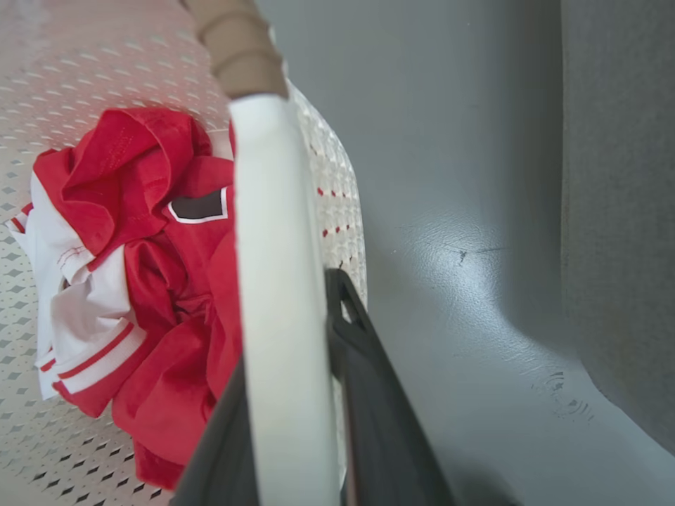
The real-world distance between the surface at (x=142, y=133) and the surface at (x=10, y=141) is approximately 9.3 centimeters.
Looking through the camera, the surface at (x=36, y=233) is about 19.4 centimeters away.
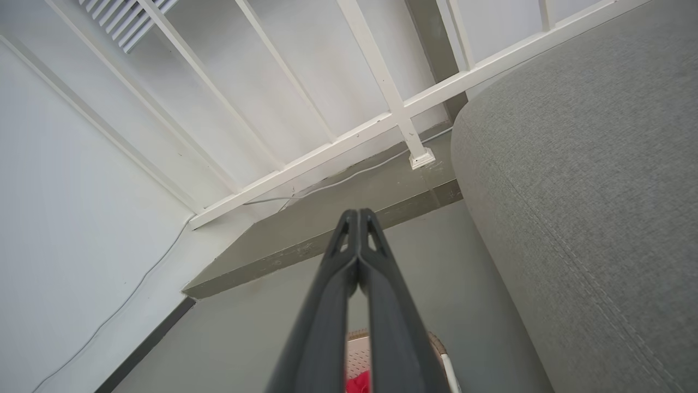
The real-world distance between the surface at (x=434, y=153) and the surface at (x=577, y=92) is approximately 53.2 centimeters.
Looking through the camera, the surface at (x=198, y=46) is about 83.8 centimeters away.
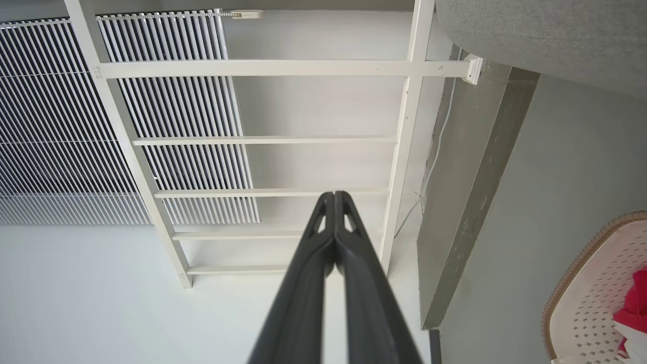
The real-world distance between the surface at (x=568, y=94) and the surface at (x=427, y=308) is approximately 85.8 centimeters.
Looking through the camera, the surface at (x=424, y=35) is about 61.7 centimeters away.
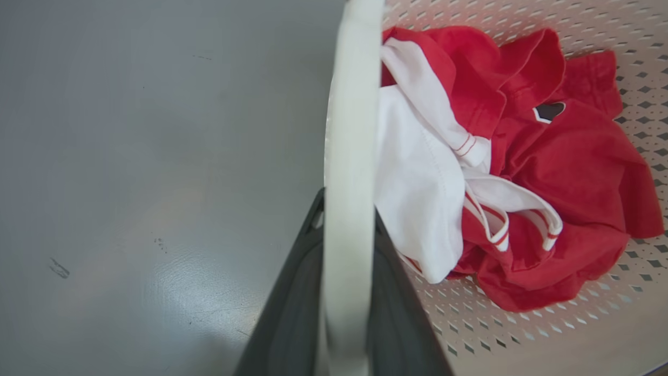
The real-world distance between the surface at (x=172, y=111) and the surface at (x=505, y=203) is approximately 28.1 centimeters.
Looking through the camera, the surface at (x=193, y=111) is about 24.7 centimeters away.
